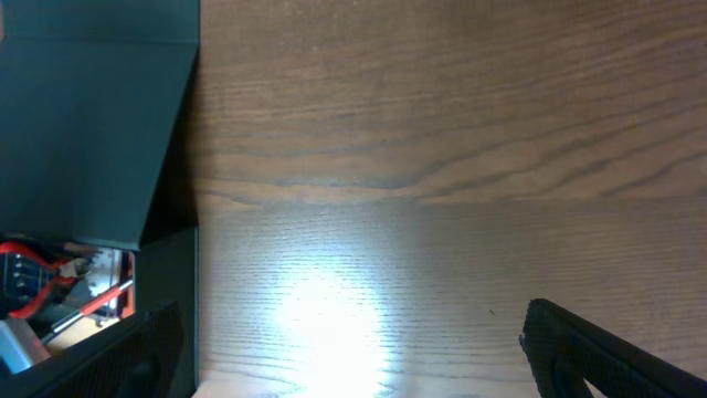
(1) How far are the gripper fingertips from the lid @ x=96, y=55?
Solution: 13.9 inches
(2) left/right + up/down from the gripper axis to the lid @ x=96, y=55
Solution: left: 8.9 inches, up: 2.2 inches
